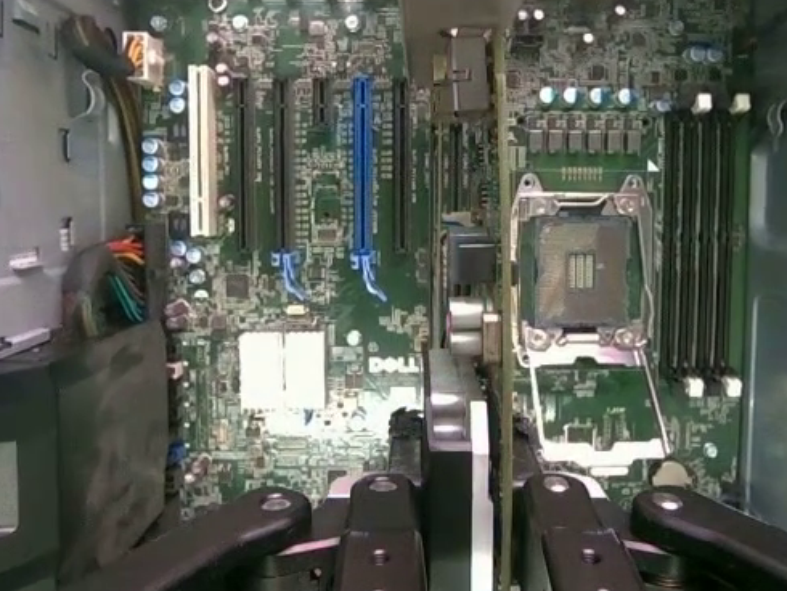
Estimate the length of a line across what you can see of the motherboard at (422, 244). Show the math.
Actual span ~ 30.3 cm
Opposite edges: (171, 254), (744, 233)
Apparent span = sqrt((744 - 171)**2 + (254 - 233)**2) = 573 px
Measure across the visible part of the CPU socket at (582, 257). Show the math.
Actual span ~ 8.7 cm
Opposite edges: (582, 191), (582, 357)
Apparent span = 357 - 191 = 166 px
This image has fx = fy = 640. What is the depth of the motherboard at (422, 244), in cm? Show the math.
Depth = focal length * actual span / apparent span = 640 * 30.3 / 573 = 33.8 cm
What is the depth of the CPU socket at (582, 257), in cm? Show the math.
Depth = focal length * actual span / apparent span = 640 * 8.7 / 166 = 33.5 cm
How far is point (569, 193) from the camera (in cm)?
33.3
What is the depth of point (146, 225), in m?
0.312
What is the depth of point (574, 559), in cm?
8.2
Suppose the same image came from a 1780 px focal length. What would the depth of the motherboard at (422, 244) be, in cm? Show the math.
Depth = focal length * actual span / apparent span = 1780 * 30.3 / 573 = 94.1 cm
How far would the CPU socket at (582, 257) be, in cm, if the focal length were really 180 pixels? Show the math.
Depth = focal length * actual span / apparent span = 180 * 8.7 / 166 = 9.4 cm
